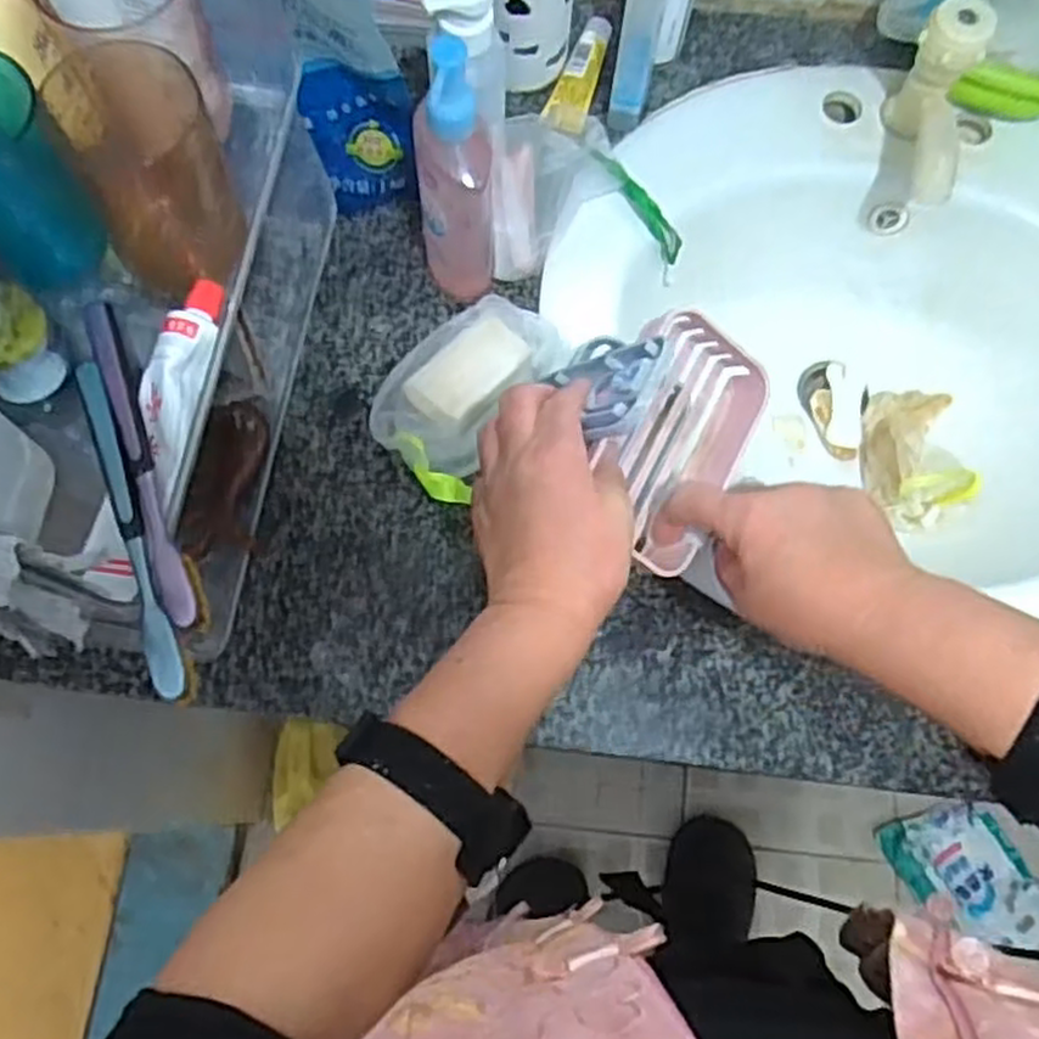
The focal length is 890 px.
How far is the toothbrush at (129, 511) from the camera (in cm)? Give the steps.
Edge pixels: (90, 360), (174, 702)
Actual size across the line of sight ≈ 15.9 cm
Apparent size = √((174 − 90)² + (702 − 360)²) = 352 px
Depth = focal length × actual size ÷ apparent size = 890 × 15.9 ÷ 352 = 40.2 cm
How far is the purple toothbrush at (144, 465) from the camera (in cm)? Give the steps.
Edge pixels: (92, 302), (186, 629)
Actual size across the line of sight ≈ 15.6 cm
Apparent size = √((186 − 92)² + (629 − 302)²) = 340 px
Depth = focal length × actual size ÷ apparent size = 890 × 15.6 ÷ 340 = 40.8 cm
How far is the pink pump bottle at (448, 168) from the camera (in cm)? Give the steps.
Edge pixels: (451, 34), (456, 303)
Actual size across the line of sight ≈ 15.7 cm
Apparent size = √((456 − 451)² + (303 − 34)²) = 269 px
Depth = focal length × actual size ÷ apparent size = 890 × 15.7 ÷ 269 = 51.9 cm
